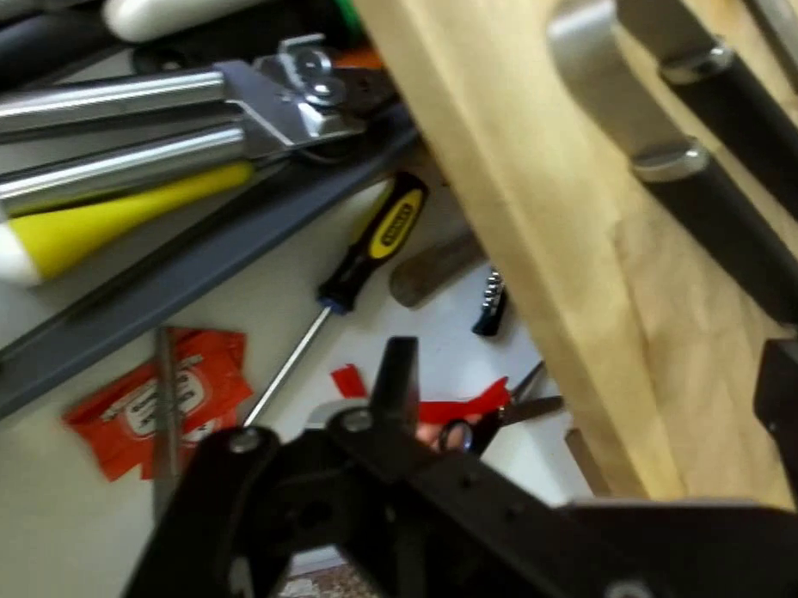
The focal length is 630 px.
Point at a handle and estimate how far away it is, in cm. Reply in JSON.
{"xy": [683, 178], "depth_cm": 23.4}
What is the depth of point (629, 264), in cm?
24.0
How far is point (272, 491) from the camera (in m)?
0.105
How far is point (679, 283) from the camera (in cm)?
26.1
